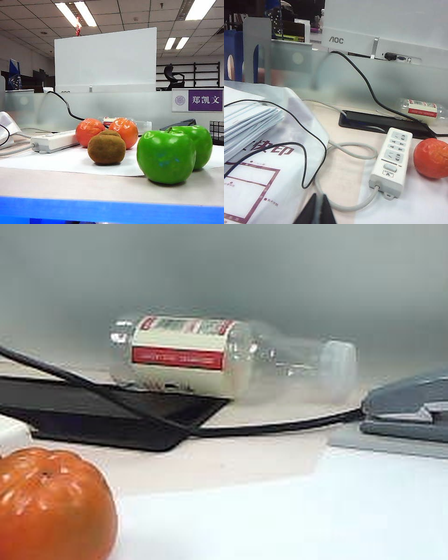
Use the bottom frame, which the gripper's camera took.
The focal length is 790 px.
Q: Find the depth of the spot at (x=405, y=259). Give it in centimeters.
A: About 58.8 cm
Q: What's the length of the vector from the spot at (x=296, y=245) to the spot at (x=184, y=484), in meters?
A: About 0.220 m
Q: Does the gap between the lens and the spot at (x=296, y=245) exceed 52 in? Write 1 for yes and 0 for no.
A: 0
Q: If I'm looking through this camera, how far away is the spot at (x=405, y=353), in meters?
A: About 0.618 m
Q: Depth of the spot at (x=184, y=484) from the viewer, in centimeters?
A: About 52.5 cm
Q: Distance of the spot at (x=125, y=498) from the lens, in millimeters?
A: About 516 mm
